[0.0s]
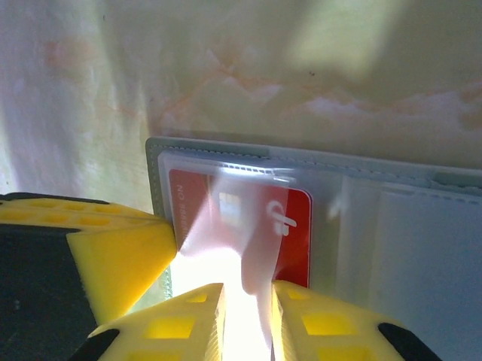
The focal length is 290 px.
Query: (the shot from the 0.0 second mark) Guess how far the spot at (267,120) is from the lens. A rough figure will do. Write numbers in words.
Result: Nine centimetres.
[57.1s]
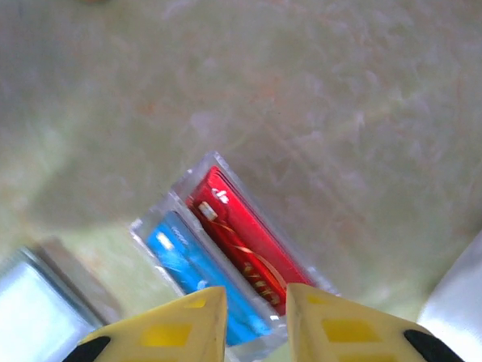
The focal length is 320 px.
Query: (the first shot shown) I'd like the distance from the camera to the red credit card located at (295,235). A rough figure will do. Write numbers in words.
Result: Nine centimetres.
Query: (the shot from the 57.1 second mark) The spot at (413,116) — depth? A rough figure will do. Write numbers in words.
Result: Twenty-three centimetres.
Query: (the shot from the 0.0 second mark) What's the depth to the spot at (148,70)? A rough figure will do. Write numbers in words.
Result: Twelve centimetres.
